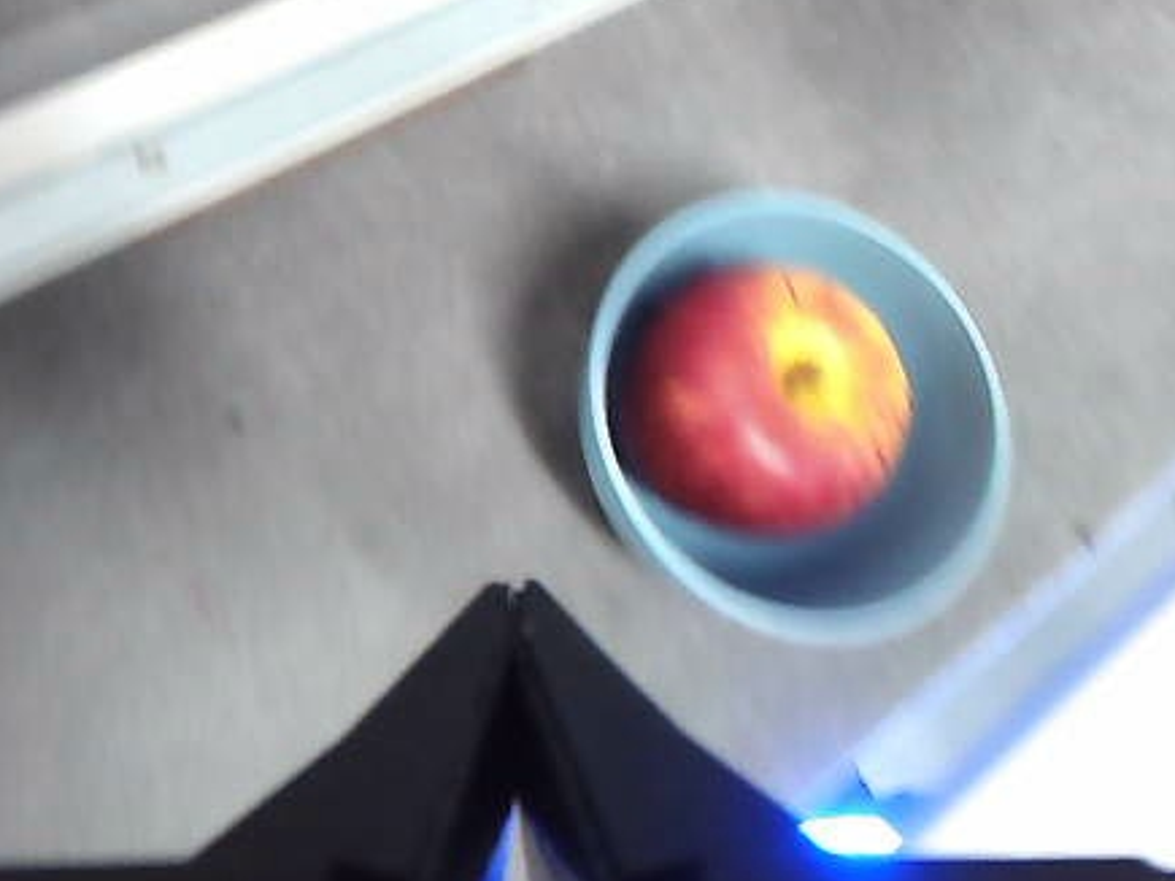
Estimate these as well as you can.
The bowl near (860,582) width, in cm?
12.2 centimeters.
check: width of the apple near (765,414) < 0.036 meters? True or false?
False.
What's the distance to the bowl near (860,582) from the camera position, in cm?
32.9 centimeters.
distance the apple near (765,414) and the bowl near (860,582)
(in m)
0.056 meters.
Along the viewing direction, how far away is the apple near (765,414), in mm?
314 millimeters.
